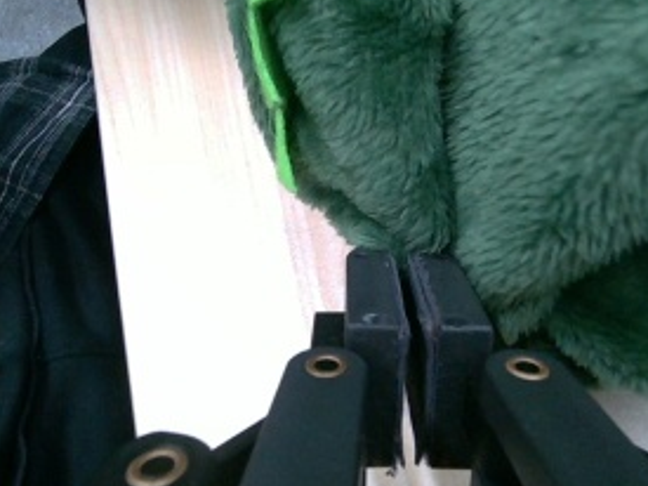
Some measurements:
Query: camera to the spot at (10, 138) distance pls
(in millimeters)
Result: 248
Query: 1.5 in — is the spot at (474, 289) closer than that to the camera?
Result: No.
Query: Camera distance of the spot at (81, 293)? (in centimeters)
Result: 22.7
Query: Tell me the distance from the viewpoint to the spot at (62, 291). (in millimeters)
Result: 228
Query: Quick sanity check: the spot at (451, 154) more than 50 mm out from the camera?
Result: Yes.
